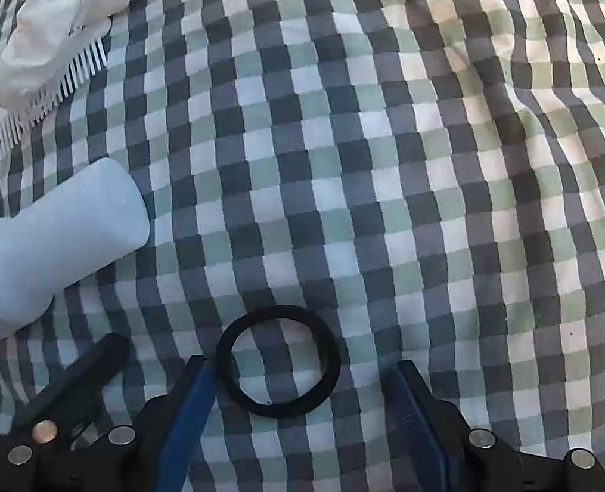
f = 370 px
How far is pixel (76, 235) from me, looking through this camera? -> around 0.109 meters
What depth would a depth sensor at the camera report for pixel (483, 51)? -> around 0.111 meters
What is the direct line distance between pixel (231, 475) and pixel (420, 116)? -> around 0.144 meters
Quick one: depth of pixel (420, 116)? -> around 0.115 meters
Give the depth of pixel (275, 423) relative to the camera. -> around 0.113 meters
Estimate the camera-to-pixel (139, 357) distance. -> around 0.121 meters
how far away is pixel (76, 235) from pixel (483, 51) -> around 0.160 meters
